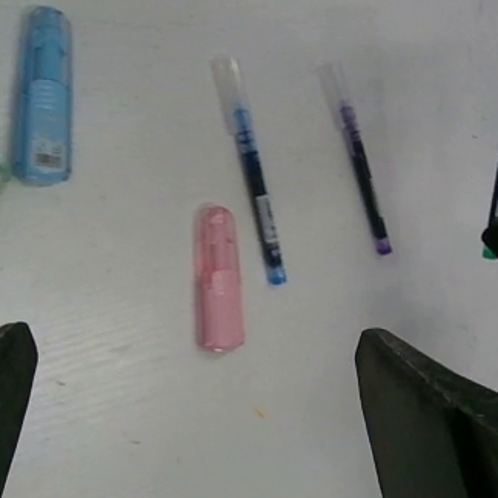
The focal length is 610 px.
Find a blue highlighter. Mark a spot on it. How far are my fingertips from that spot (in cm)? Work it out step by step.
Where the fingertips would meet: at (192, 339), depth: about 14.9 cm
Blue highlighter: at (43, 116), depth: about 28.7 cm
Forward = object depth - fingertip depth = 28.7 - 14.9 = 13.8 cm
Right of the fingertips: about -7.6 cm
Down from the fingertips: about -9.1 cm
Distance = sqrt(forward^2 + right^2 + down^2) = sqrt(13.8^2 + (-7.6)^2 + (-9.1)^2) = 18.2 cm
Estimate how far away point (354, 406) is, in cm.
44.2
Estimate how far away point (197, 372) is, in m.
0.361
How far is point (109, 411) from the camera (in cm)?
32.9
